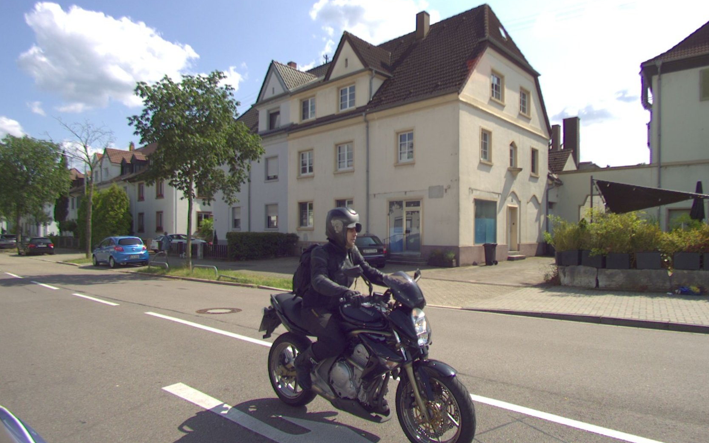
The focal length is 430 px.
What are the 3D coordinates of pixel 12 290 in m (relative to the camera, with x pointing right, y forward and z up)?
(-9.73, 12.45, -1.90)

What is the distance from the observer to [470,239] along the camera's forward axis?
729 inches

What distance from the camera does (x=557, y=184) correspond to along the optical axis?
84.8ft

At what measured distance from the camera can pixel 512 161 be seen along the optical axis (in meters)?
22.2

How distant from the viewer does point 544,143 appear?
24940 millimetres

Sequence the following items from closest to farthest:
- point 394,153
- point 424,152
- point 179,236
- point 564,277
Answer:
point 564,277
point 424,152
point 394,153
point 179,236

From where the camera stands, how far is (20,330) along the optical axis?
6.89m

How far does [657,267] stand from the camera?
1025 centimetres

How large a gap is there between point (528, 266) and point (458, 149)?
5913 mm

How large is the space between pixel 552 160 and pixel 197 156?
23.5 metres

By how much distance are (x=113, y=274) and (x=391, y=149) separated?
44.0 ft

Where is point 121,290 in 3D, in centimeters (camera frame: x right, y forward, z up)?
(-661, 1232, -190)

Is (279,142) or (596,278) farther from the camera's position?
(279,142)

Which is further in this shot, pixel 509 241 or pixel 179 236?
pixel 179 236

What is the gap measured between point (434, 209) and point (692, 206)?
14731 mm

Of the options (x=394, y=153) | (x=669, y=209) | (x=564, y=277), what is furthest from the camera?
(x=669, y=209)

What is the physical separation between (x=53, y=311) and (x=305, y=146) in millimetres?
17717

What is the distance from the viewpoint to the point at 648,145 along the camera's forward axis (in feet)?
89.6

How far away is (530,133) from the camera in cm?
2352

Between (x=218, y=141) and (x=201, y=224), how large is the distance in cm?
2213

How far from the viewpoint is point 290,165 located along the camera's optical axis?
85.5 feet

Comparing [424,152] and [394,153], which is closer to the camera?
[424,152]

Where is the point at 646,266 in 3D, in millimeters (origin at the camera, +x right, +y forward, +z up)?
(7318, 10431, -1106)
